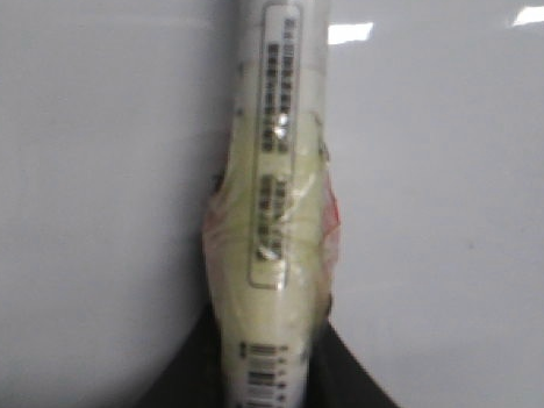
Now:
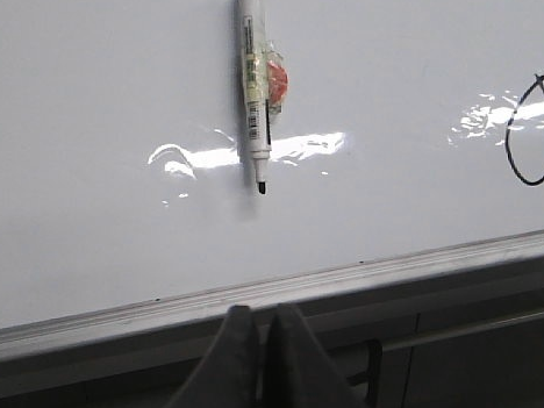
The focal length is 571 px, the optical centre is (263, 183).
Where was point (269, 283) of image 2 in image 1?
out of view
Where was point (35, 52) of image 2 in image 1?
out of view
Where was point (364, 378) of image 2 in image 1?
out of view
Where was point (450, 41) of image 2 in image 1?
out of view
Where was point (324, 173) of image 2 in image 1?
out of view
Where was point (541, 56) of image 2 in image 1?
out of view
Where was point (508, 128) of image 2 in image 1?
out of view
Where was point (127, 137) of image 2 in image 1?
out of view
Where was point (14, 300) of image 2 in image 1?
out of view
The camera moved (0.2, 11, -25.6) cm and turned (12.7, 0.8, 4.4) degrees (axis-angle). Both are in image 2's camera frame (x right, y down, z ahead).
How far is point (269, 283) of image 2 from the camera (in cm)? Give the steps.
Same point in image 1: out of view, so can't triangulate
Depth ≈ 36.8 cm
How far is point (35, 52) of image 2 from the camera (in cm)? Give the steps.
Same point in image 1: out of view, so can't triangulate
Depth ≈ 34.2 cm
